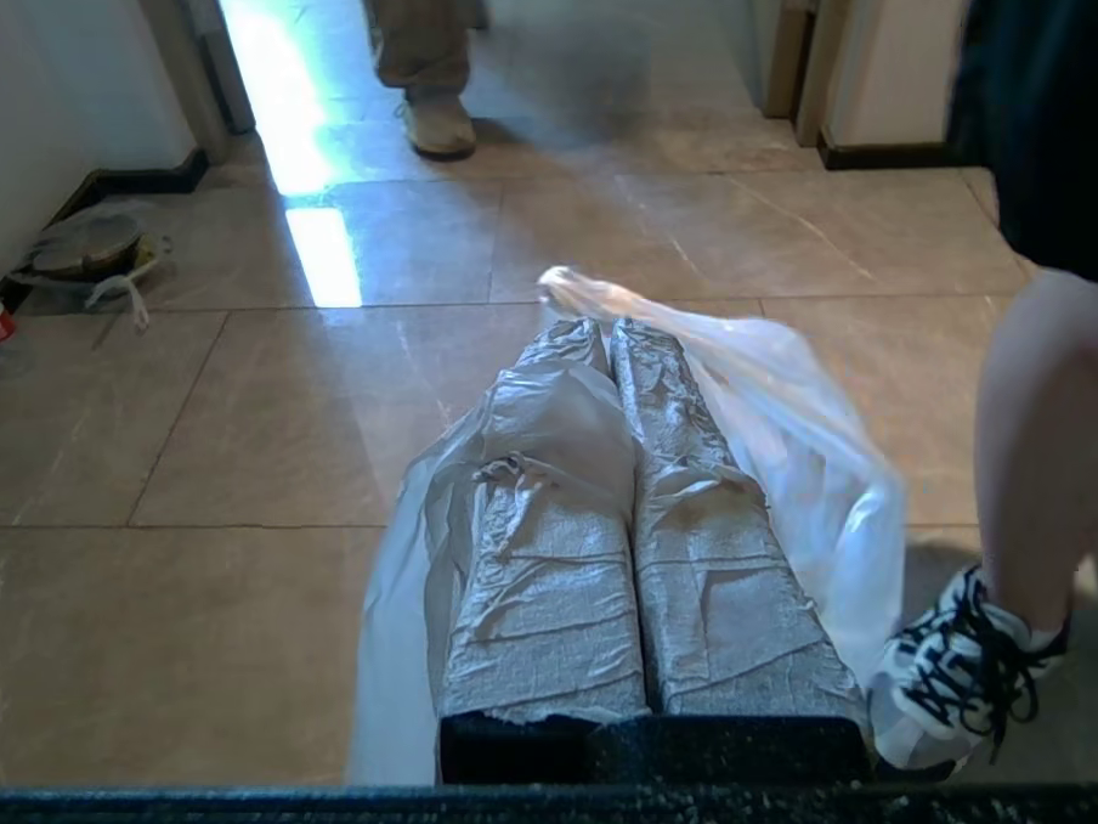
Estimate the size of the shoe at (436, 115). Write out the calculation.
Physical span ~ 13.6 cm
Endpoints: (431, 90), (445, 158)
Span in the image = sqrt((445 - 431)**2 + (158 - 90)**2) = 69 px
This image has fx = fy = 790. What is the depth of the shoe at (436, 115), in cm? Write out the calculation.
Depth = focal length * physical span / span in the image = 790 * 13.6 / 69 = 155.7 cm
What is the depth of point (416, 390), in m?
1.089
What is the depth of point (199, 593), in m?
0.878
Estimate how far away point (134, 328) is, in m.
1.222
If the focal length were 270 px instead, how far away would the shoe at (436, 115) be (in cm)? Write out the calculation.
Depth = focal length * physical span / span in the image = 270 * 13.6 / 69 = 53.2 cm
